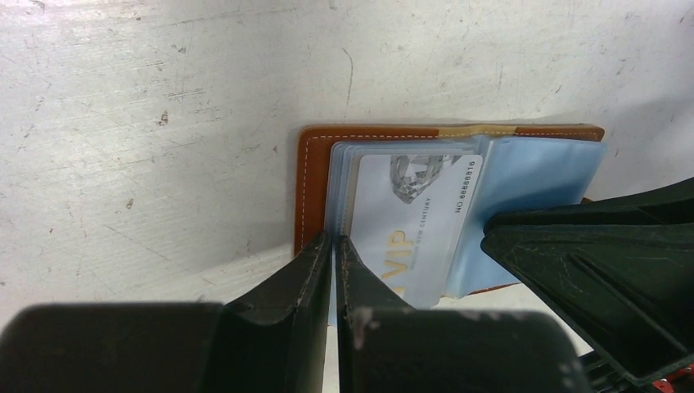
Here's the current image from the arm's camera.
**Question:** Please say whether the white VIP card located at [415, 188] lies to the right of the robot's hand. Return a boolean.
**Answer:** True

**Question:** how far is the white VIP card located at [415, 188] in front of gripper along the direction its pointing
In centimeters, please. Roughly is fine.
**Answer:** 2 cm

